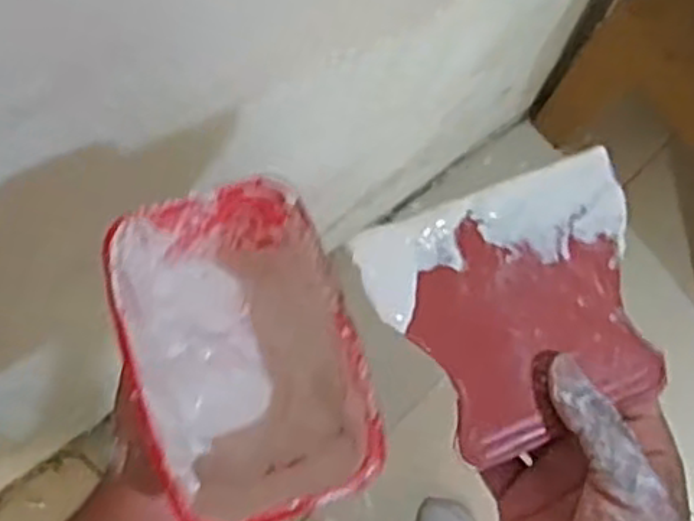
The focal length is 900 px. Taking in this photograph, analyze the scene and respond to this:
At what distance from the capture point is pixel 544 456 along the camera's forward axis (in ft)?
1.32

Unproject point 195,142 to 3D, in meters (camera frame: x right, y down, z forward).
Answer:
(-0.125, -0.098, 0.750)

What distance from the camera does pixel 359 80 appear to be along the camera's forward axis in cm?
84.0

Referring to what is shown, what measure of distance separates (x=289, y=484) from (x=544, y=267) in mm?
190

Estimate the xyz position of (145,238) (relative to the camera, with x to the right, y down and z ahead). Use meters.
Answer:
(-0.101, -0.011, 0.459)

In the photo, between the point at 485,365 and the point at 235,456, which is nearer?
the point at 485,365

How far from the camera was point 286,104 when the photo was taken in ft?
2.56

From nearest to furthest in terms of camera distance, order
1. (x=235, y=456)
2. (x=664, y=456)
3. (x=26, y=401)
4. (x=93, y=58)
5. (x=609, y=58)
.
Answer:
1. (x=664, y=456)
2. (x=235, y=456)
3. (x=93, y=58)
4. (x=26, y=401)
5. (x=609, y=58)

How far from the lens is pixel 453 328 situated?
376 mm

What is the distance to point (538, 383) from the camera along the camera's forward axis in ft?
1.23

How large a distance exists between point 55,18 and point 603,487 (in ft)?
1.19

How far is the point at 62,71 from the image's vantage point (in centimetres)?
53.8

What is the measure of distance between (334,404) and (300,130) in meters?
0.40

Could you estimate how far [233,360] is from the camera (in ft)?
1.62

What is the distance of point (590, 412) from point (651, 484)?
0.04m

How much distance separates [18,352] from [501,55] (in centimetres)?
64.6

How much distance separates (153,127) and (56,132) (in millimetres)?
87

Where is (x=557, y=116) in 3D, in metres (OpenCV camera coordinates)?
(0.356, -0.244, 1.501)

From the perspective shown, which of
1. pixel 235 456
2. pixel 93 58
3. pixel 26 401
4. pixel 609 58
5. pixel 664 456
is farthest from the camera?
pixel 609 58

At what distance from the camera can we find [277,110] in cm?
77.7

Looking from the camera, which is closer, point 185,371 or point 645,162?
point 185,371

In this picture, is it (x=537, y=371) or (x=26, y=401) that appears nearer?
(x=537, y=371)

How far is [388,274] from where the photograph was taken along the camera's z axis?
1.228 ft
